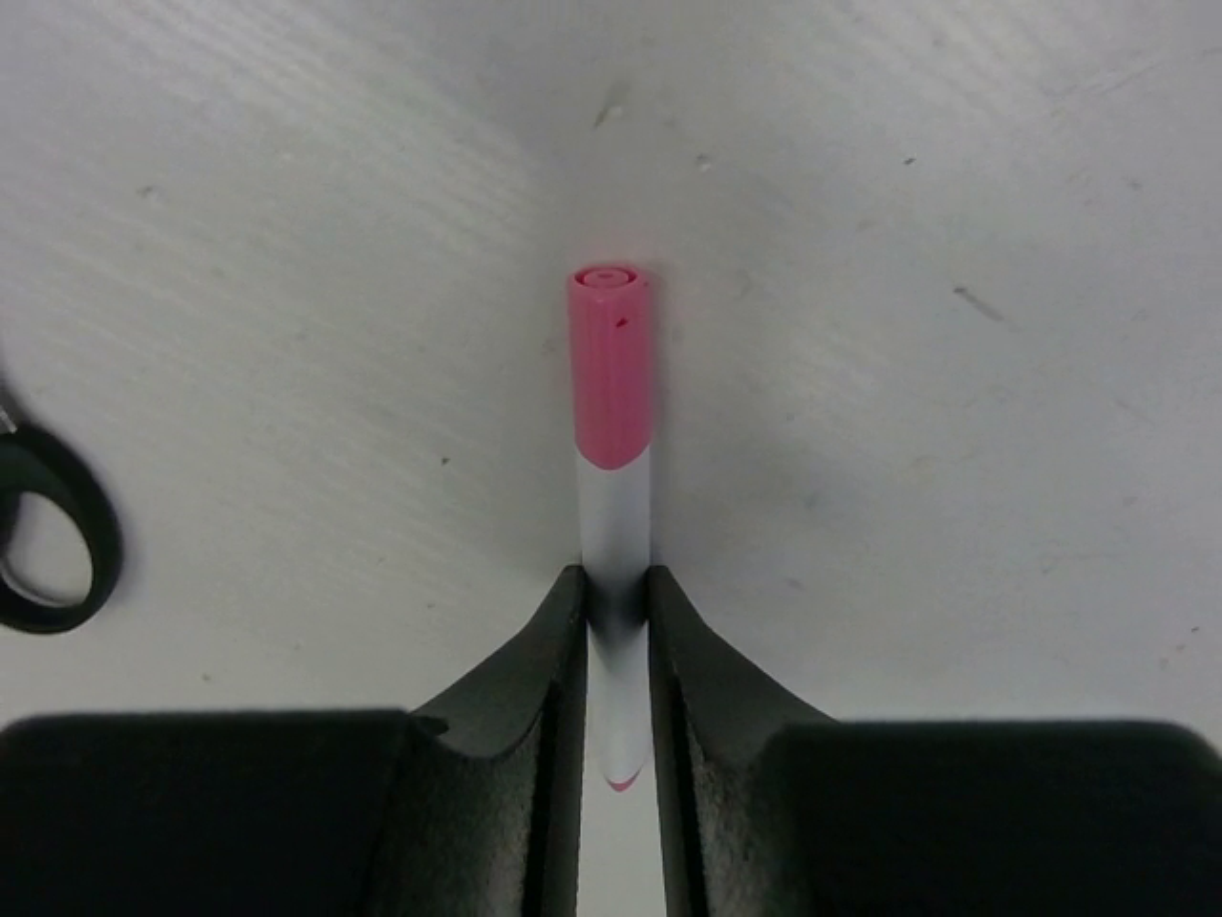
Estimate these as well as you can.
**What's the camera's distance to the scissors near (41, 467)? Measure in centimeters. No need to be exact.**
Approx. 14 centimeters

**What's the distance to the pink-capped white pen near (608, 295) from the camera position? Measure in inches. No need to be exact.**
Approx. 4 inches

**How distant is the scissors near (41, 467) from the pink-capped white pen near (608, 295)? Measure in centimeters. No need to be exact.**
Approx. 11 centimeters

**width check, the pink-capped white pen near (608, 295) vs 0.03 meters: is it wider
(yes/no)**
No

